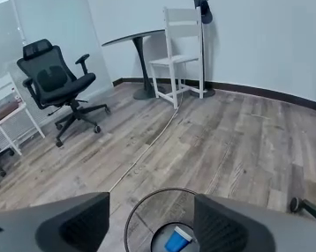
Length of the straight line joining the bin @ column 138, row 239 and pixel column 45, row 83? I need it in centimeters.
From the bin @ column 138, row 239 to pixel column 45, row 83 it is 158.9 centimeters.
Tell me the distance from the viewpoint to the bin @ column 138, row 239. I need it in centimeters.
The camera is separated from the bin @ column 138, row 239 by 42.0 centimeters.
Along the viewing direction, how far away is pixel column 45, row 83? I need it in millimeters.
The depth of pixel column 45, row 83 is 1097 millimeters.
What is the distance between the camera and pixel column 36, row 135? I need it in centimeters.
The distance from the camera to pixel column 36, row 135 is 127.8 centimeters.
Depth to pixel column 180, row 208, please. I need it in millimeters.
In this image, the depth of pixel column 180, row 208 is roughly 509 millimeters.
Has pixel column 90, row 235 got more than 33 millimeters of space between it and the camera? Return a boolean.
true
